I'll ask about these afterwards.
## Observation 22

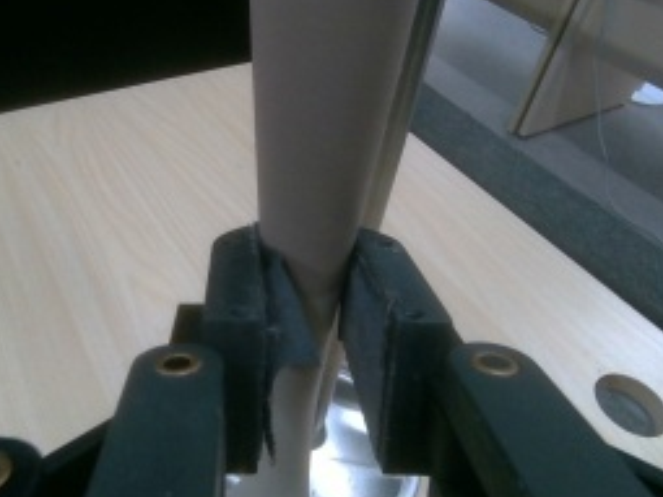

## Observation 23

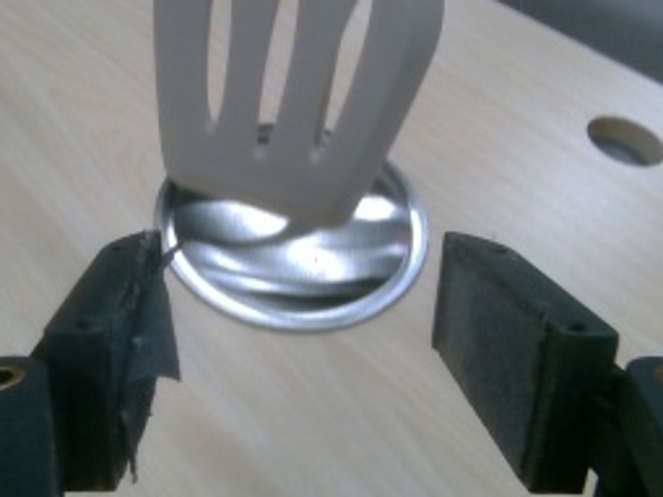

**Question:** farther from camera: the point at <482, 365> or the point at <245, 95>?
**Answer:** The point at <245, 95>

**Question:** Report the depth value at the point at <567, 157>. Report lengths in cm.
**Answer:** About 37.9 cm

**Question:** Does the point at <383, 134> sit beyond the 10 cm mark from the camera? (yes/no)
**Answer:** Yes

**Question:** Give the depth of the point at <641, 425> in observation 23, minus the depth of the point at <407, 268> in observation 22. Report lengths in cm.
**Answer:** -2.2 cm

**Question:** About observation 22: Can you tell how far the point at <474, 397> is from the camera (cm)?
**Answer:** About 6.6 cm

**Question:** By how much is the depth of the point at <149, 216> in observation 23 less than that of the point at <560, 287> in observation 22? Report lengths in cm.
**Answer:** 21.8 cm

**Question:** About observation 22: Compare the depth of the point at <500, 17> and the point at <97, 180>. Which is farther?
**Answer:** The point at <500, 17>

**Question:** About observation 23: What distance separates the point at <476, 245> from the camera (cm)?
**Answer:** About 9.8 cm

